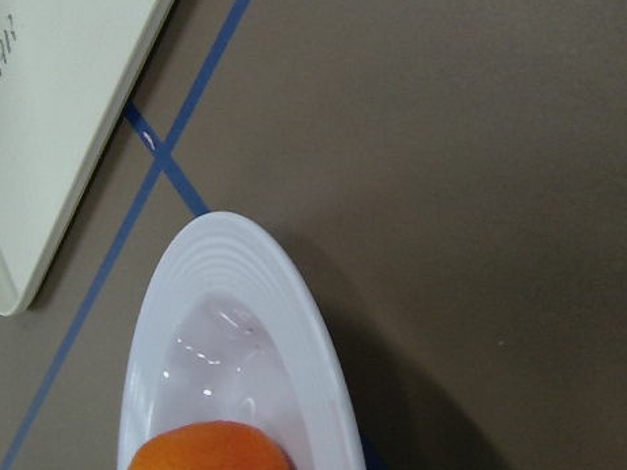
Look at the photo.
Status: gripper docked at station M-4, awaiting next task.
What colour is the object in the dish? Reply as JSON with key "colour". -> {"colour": "orange"}
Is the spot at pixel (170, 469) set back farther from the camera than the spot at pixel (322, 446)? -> Yes.
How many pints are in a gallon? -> There are 8 pints in a gallon.
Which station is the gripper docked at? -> Station M-4.
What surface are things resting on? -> They are on a flat, brownish-grey surface.
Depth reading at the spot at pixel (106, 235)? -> Approx. 373 mm.
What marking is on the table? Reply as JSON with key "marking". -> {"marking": "crossing blue lines"}
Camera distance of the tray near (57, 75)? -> Approx. 426 mm.
